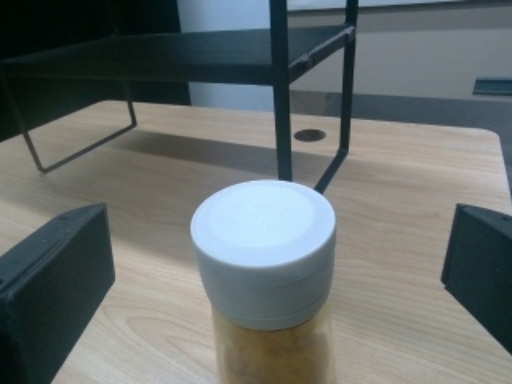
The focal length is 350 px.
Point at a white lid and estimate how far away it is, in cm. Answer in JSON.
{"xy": [264, 221], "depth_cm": 13.6}
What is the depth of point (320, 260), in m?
0.124
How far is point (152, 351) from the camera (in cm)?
31.1
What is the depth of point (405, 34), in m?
1.461
